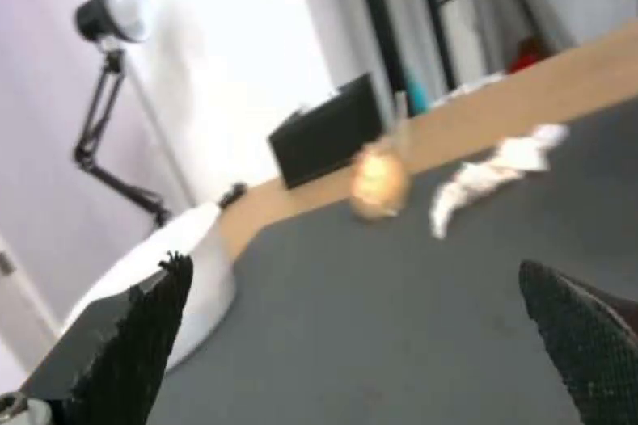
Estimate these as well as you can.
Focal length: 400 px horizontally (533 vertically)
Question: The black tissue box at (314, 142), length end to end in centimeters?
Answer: 21.4

